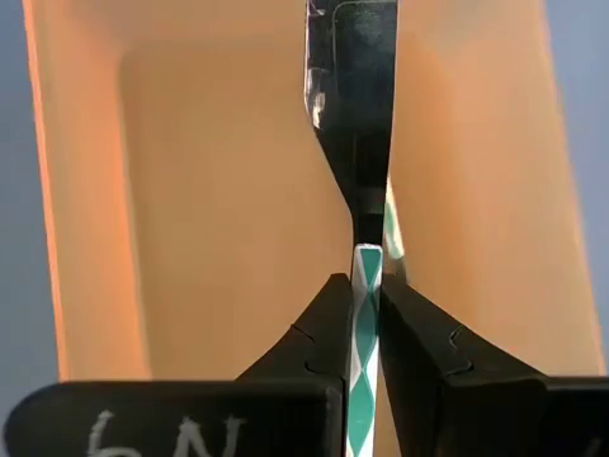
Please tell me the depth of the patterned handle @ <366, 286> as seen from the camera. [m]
0.097 m, roughly.

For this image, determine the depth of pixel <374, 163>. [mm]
Roughly 93 mm from the viewpoint.

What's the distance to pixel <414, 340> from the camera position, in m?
0.071 m, roughly.

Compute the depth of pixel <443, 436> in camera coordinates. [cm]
Estimated at 6.0 cm.

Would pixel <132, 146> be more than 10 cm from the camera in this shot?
Yep

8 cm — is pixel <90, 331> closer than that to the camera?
Nope

